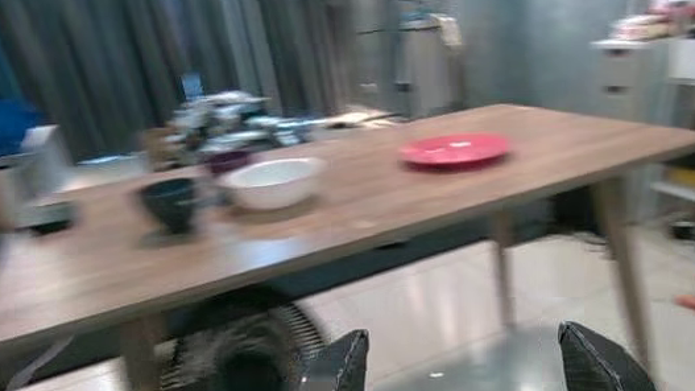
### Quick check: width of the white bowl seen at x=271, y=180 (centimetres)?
14.3 centimetres

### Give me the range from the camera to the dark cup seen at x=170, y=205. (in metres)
0.724 metres

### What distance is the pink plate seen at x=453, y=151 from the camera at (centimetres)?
97.4 centimetres

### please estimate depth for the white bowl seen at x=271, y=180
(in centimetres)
84.5 centimetres

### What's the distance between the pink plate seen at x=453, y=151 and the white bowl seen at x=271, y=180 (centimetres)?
33.1 centimetres

